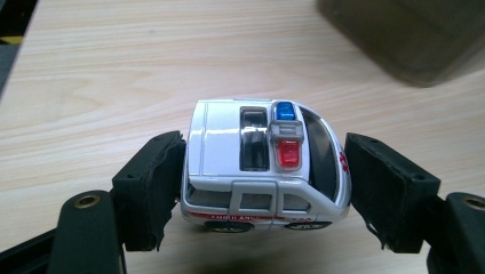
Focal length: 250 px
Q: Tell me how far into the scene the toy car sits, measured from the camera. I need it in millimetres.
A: The camera is 69mm from the toy car.
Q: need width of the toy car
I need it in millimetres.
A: Approximately 51mm.
